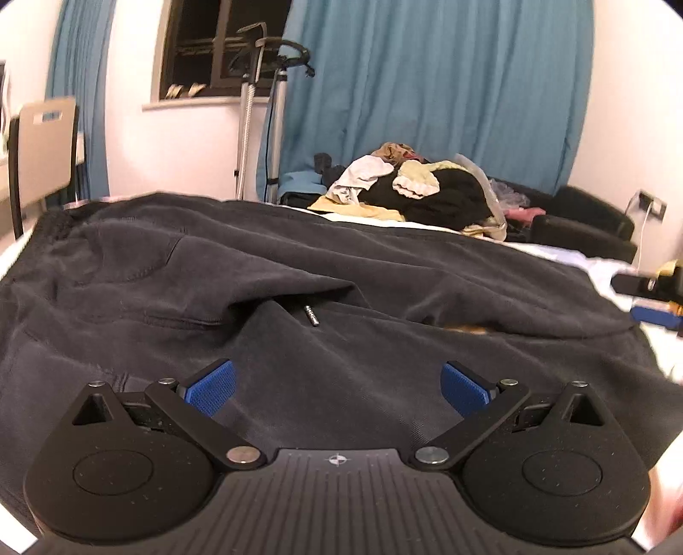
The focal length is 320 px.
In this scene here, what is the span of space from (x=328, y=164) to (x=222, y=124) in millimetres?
576

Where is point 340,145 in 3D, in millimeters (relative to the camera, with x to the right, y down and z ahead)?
(18, -676, 1441)

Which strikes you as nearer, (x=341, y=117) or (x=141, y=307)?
(x=141, y=307)

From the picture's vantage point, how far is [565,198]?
141.6 centimetres

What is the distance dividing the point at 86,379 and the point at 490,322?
403 millimetres

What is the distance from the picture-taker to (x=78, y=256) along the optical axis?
0.31m

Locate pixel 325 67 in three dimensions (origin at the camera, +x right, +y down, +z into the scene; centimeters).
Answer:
(-5.1, -98.4, 120.1)

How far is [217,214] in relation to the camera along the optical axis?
43.5 centimetres

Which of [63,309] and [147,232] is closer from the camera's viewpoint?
[63,309]

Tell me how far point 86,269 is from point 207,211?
0.20 meters

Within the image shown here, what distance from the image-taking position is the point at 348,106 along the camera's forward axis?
133.1 cm

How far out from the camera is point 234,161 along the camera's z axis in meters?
1.46

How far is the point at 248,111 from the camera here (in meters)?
1.05

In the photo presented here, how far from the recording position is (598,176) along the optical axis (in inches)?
48.80

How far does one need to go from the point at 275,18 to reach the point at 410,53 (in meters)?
0.70

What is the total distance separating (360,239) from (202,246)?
0.24m

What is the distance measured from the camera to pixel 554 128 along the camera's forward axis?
1.33m

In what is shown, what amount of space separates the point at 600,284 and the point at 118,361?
0.81 m

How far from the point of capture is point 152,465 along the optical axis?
52mm

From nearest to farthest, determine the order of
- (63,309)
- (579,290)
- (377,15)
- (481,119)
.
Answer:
(63,309) → (579,290) → (377,15) → (481,119)

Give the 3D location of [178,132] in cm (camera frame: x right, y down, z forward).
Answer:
(-80.8, -78.3, 135.8)

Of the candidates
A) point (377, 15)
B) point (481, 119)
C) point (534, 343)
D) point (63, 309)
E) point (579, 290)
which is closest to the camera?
point (63, 309)
